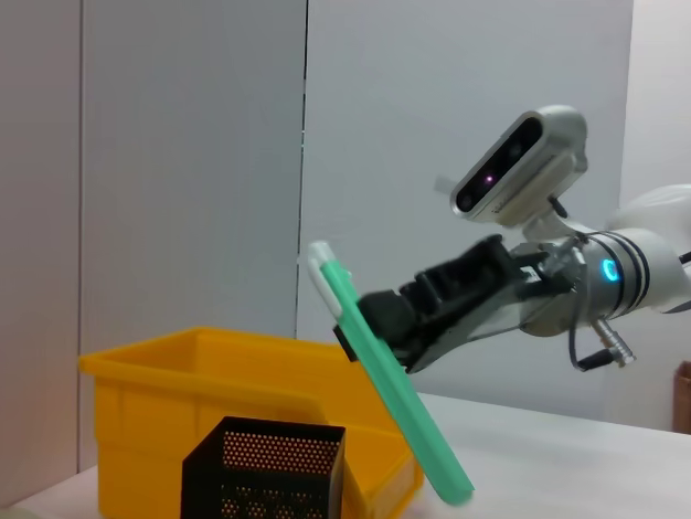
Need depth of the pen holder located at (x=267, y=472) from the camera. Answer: Around 313 mm
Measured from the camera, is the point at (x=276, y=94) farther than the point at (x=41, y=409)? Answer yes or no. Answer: Yes
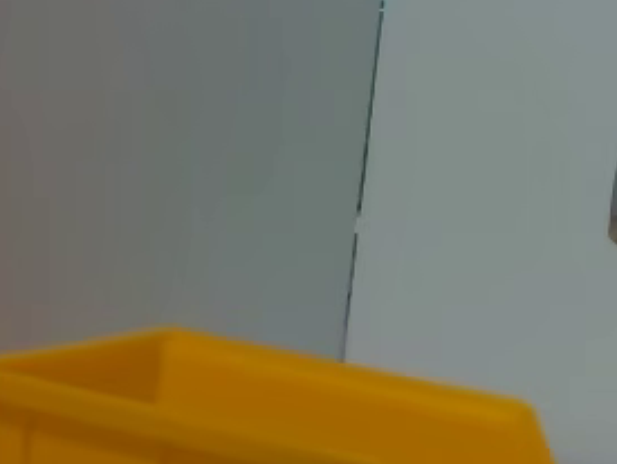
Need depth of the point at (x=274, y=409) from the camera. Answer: Around 606 mm
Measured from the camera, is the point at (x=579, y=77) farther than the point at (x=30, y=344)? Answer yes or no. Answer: Yes
